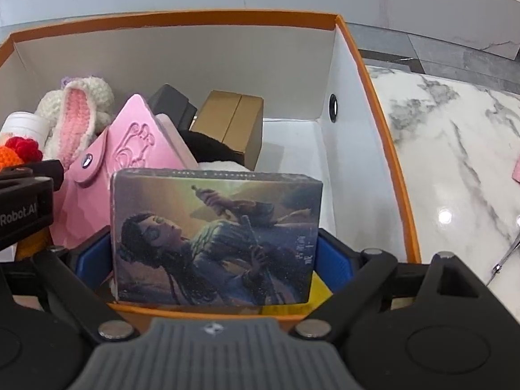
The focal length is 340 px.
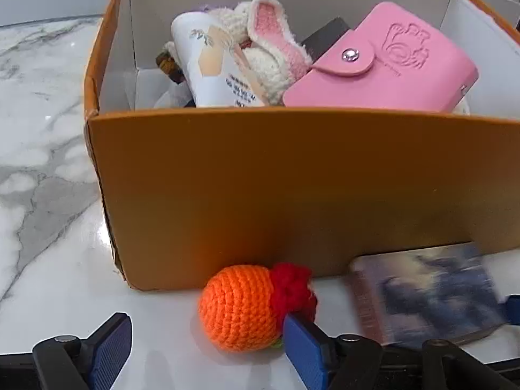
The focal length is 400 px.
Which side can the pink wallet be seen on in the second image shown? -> right
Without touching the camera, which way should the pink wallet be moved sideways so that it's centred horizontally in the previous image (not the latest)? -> right
